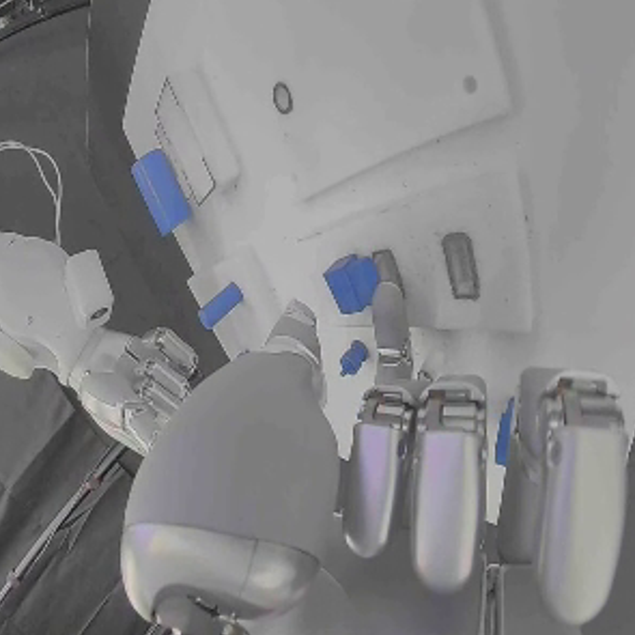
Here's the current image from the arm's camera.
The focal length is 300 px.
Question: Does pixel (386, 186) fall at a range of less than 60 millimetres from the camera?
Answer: No.

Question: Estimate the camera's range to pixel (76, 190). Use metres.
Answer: 0.620 metres.

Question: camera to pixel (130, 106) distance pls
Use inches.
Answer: 10.0 inches.

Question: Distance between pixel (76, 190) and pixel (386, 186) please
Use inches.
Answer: 34.3 inches.

